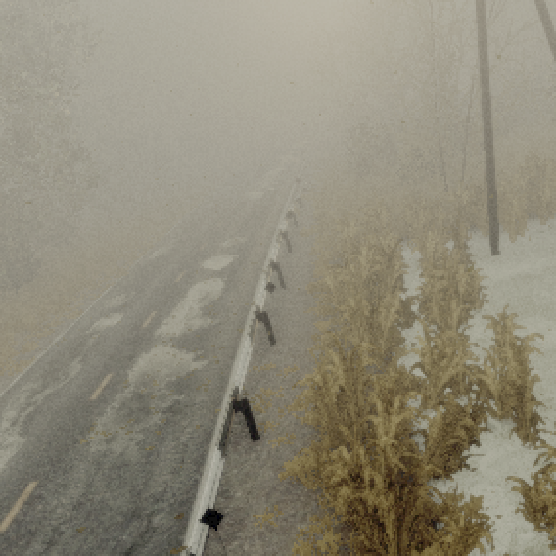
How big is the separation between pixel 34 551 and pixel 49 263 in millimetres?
30507

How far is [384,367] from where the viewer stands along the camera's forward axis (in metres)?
13.8

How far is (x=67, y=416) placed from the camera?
15103 millimetres

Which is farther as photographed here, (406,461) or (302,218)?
(302,218)

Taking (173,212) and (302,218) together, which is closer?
(302,218)

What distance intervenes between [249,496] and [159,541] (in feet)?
5.39

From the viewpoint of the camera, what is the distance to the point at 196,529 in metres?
8.18

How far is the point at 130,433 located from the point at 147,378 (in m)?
2.92

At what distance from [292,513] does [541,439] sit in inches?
165

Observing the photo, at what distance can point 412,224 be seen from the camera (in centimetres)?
2236

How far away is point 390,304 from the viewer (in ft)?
46.4

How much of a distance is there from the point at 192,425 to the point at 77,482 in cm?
247

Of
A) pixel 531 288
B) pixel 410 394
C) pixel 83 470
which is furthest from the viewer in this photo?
pixel 531 288

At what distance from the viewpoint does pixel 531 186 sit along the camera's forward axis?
23.3 metres

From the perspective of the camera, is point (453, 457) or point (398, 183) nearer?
point (453, 457)

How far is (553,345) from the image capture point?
44.0 ft

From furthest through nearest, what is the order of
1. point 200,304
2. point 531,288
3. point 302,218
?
1. point 302,218
2. point 200,304
3. point 531,288

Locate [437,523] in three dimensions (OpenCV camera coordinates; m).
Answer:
(2.33, 3.58, 8.48)

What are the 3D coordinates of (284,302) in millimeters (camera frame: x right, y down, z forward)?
(282, 901, 20077)

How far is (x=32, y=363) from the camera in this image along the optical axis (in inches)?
811
